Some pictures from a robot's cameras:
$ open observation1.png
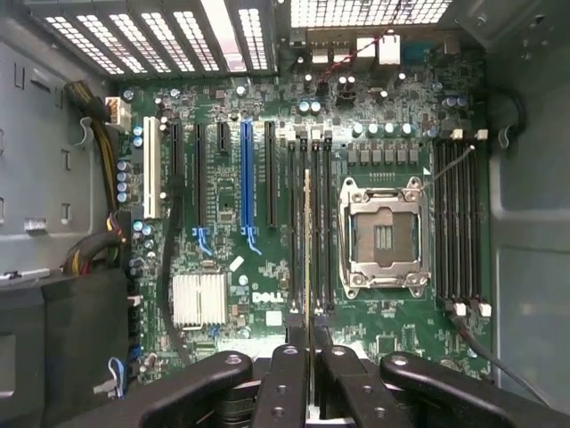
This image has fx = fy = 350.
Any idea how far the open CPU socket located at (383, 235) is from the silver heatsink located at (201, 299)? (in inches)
~6.6 inches
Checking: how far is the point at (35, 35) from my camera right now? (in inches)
~8.8 inches
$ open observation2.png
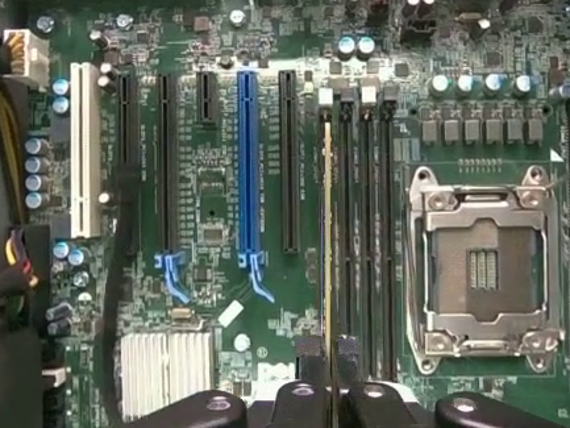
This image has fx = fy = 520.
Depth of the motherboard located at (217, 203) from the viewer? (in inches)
~10.5 inches
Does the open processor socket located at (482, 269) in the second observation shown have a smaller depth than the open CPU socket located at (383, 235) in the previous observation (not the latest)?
Yes
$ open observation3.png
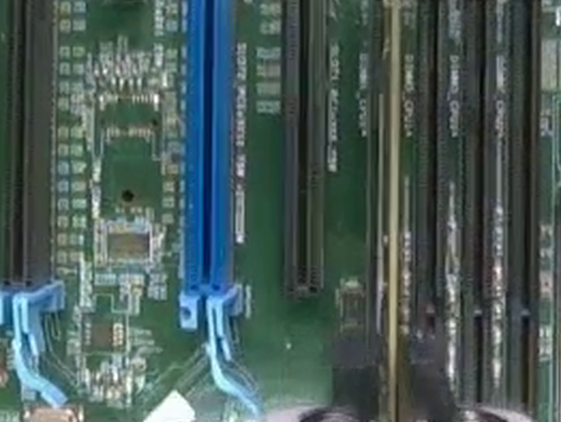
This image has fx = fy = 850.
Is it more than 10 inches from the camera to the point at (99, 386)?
No
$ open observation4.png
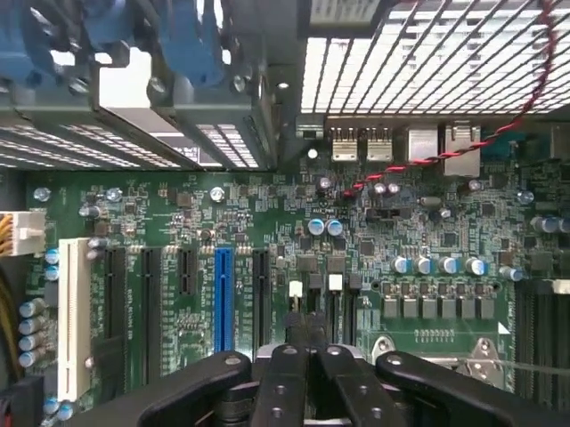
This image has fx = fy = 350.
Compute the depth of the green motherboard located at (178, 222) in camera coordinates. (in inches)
~7.8 inches
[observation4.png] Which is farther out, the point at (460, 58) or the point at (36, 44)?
The point at (460, 58)
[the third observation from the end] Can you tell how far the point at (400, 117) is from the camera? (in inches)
~10.3 inches
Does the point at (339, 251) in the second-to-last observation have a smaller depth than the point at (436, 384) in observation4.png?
No
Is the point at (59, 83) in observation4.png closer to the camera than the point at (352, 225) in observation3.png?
Yes
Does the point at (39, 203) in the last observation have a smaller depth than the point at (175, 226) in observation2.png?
Yes
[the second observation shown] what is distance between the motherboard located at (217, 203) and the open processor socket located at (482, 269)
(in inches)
~5.4 inches
